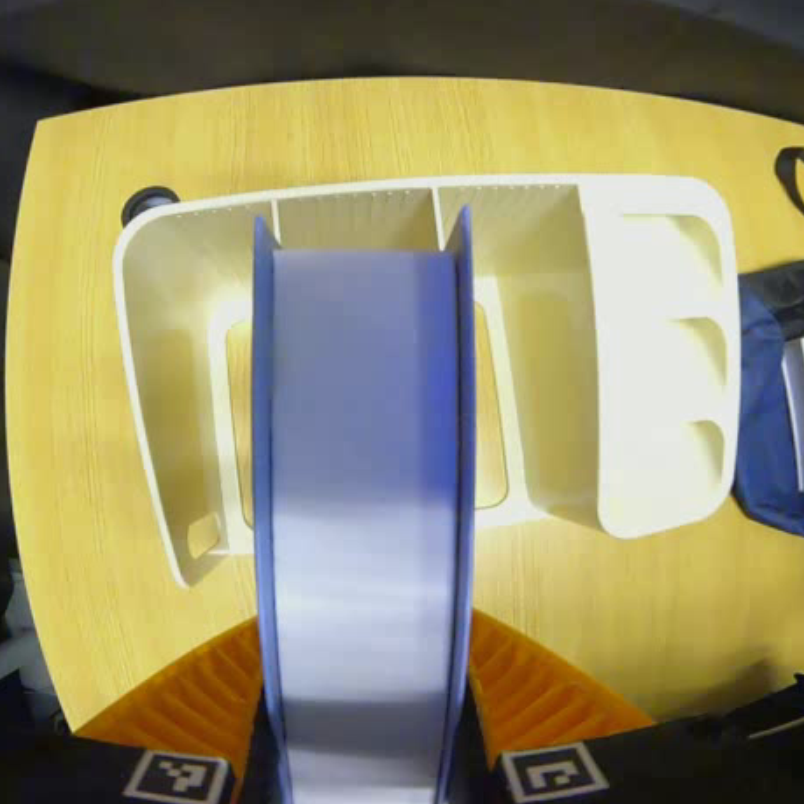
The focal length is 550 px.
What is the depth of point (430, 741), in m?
0.096
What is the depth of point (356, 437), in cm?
10.5
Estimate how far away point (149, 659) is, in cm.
38.6
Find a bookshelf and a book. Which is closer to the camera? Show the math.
Bookshelf: at (634, 354), depth ≈ 27.0 cm
Book: at (363, 529), depth ≈ 10.3 cm
Compare the depths: 10.3 < 27.0
Answer: book
